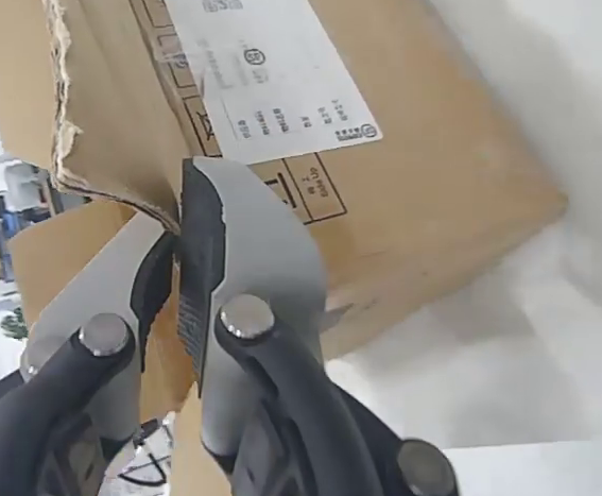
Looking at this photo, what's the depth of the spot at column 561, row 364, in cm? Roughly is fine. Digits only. 29
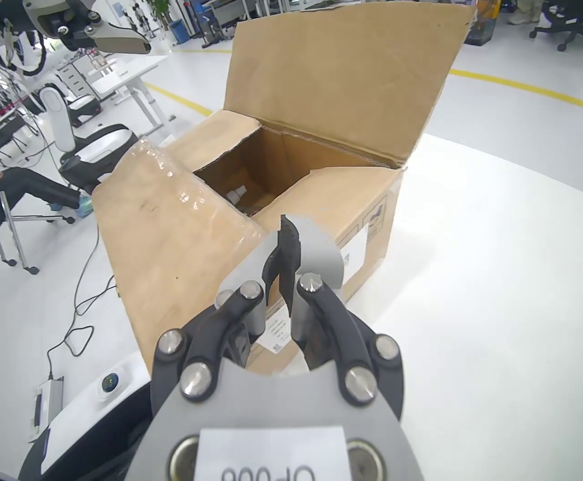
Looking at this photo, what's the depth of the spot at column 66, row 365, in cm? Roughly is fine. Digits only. 101
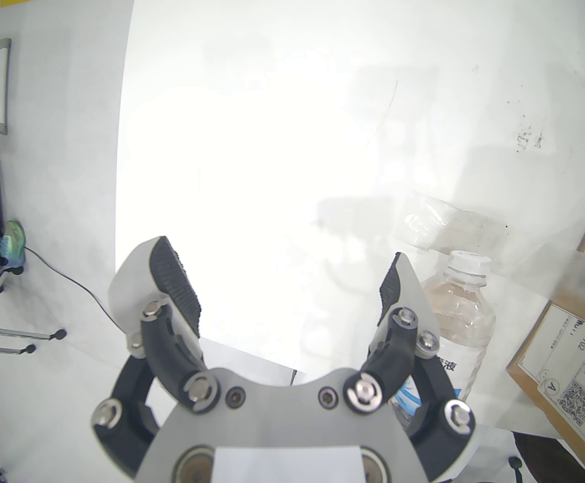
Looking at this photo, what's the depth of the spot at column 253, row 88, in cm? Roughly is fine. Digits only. 21
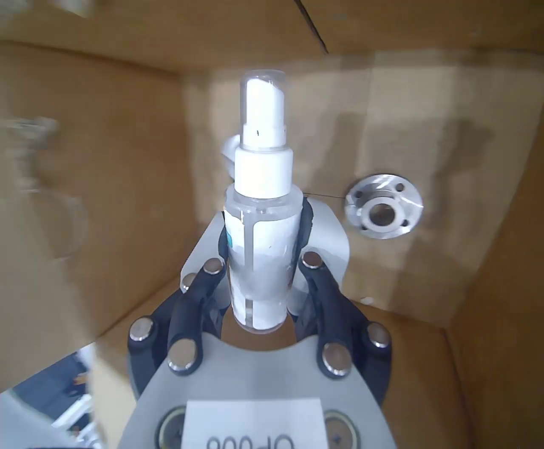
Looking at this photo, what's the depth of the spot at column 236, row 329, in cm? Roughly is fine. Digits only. 19
